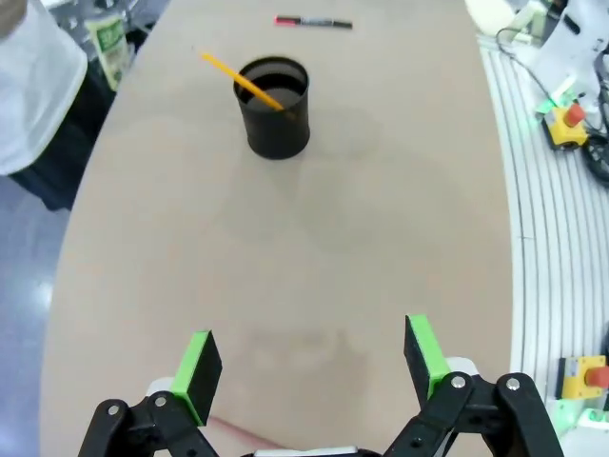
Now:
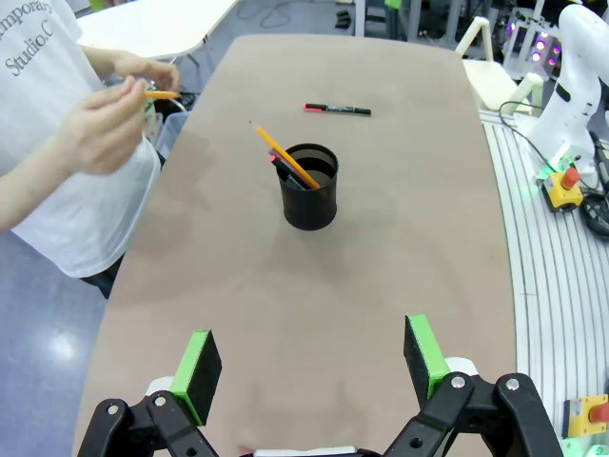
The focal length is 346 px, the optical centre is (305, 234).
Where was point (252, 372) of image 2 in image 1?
[214, 327]
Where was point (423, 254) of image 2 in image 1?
[412, 187]
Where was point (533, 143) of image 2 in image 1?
[533, 73]
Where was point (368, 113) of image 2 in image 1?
[349, 26]
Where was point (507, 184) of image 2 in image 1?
[505, 114]
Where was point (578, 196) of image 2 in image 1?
[581, 135]
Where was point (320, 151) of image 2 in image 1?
[287, 65]
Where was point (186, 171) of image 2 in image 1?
[140, 99]
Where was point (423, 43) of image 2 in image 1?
out of view
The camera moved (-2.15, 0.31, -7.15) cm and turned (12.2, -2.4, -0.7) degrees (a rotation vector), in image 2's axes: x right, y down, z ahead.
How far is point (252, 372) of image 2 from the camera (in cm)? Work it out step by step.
Match in image 1: (214, 327)
Lens distortion: too large to triangulate
Estimated depth ~ 41.7 cm
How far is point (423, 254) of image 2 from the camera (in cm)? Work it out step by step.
Match in image 1: (412, 187)
Lens distortion: small
Without the rotation = (412, 187) rotated by (-12.2, 2.4, 0.7) degrees = (428, 262)
Shift in y = 262 - 254 = 8 px, too small to triangulate
Estimated depth ~ 48.7 cm
